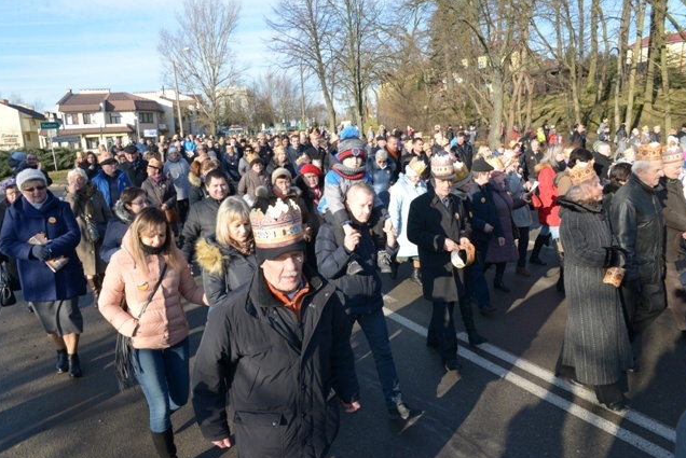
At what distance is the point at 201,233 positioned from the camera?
14.8ft

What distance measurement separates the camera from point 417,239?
4.42 meters

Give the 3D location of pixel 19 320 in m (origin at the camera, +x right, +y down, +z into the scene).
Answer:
(-4.22, 1.20, 6.63)

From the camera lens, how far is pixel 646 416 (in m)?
3.81

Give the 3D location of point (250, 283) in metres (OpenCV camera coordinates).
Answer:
(-0.44, 0.26, 2.41)

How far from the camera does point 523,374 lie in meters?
4.54

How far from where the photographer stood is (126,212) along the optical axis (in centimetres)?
456

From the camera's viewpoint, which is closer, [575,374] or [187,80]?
[575,374]

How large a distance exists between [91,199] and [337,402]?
5.24 m

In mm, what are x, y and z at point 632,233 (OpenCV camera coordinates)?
(2544, 38, 4438)

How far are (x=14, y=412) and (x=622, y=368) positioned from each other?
16.5ft

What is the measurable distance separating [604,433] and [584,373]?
439 mm

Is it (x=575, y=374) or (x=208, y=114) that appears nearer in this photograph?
(x=575, y=374)

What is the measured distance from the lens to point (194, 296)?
368 cm

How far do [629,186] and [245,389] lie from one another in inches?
154

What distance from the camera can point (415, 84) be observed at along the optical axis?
35105 mm

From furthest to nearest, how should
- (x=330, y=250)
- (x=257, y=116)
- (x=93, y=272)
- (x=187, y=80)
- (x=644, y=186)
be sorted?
(x=257, y=116), (x=187, y=80), (x=93, y=272), (x=644, y=186), (x=330, y=250)

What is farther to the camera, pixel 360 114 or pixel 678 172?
pixel 360 114

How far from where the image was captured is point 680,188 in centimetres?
514

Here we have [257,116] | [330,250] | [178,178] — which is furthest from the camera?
[257,116]

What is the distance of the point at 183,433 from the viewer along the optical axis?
392 cm

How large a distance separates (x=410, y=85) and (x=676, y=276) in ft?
103

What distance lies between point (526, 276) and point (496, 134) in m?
12.5
